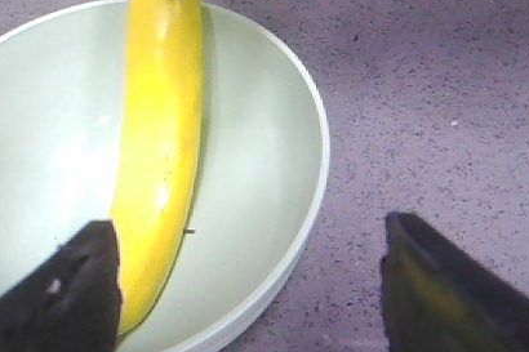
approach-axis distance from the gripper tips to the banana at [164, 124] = 19.6 cm
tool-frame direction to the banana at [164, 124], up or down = down
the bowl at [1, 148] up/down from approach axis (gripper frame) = down: 6.6 cm
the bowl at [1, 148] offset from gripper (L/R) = left: 12.7 cm
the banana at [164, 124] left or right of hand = left
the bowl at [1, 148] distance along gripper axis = 21.4 cm
